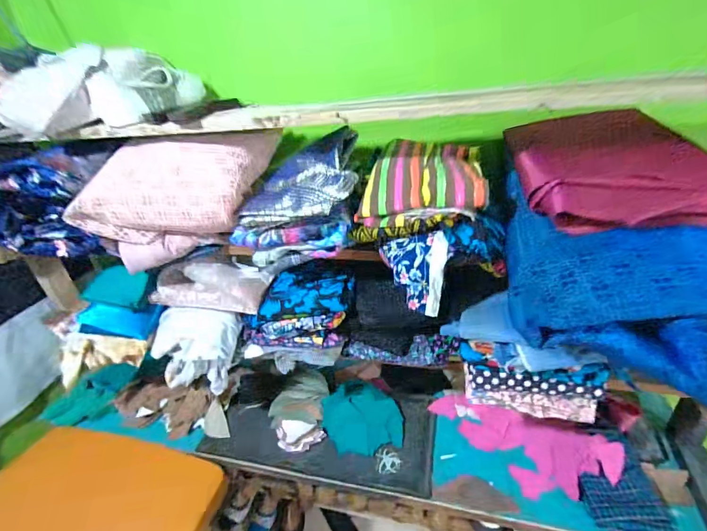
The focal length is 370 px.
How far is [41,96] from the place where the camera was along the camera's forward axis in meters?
0.66

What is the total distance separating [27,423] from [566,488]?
1.46 metres

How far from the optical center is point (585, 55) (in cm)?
66.2

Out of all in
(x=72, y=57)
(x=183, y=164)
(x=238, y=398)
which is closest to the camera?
(x=183, y=164)

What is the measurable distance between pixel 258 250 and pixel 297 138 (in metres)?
0.43

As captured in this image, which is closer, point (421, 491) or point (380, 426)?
point (421, 491)

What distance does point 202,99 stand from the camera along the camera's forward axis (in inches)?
30.83

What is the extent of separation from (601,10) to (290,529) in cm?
161.7

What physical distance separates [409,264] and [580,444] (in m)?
0.57

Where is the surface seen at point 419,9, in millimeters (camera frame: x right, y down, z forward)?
(138, -536, 774)

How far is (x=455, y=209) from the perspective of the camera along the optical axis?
0.51 meters

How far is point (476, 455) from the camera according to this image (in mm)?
818

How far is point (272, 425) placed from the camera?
2.949 ft

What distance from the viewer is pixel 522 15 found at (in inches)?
27.66

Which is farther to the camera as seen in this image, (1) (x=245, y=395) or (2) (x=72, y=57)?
(1) (x=245, y=395)

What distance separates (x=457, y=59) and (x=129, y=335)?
90.9 cm

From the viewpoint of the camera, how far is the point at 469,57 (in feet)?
2.52

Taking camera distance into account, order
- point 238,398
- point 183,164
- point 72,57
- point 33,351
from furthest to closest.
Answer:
1. point 33,351
2. point 238,398
3. point 72,57
4. point 183,164

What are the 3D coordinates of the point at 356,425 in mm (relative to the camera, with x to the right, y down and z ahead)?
(7, 376, 870)

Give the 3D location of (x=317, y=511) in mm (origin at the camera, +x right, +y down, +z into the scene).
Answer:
(-125, 860, 1294)

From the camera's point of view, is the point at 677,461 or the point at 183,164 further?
the point at 677,461

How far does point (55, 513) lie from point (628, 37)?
3.522 ft

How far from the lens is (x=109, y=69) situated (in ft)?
2.27
